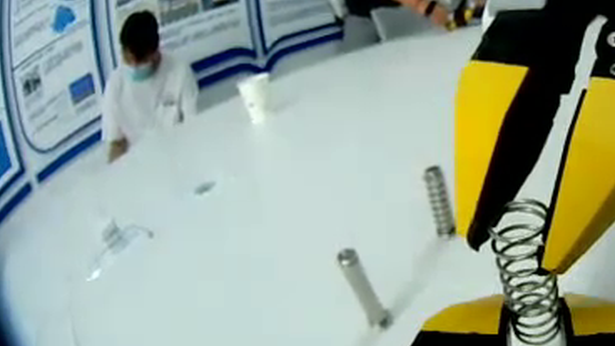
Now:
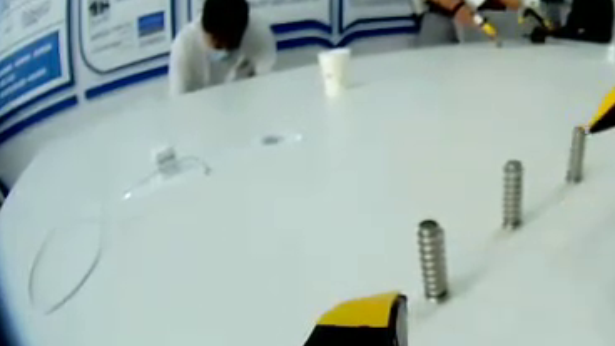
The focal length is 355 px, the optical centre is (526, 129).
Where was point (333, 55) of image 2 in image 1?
[253, 83]
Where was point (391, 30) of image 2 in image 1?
[316, 41]
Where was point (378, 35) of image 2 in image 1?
[303, 49]
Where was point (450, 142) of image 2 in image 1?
[375, 152]
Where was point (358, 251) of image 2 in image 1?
[297, 293]
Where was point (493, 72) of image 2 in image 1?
[416, 66]
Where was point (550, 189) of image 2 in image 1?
hidden
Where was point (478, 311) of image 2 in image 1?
hidden
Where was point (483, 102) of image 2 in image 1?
[407, 101]
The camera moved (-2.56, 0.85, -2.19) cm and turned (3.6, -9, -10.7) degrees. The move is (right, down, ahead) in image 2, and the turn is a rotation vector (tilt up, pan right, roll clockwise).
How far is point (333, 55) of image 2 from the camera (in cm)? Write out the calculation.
Match in image 1: (253, 83)
Lens distortion: too large to triangulate
Depth: about 62.8 cm
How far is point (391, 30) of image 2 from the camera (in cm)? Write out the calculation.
Match in image 1: (316, 41)
Lens distortion: too large to triangulate
Depth: about 241.8 cm
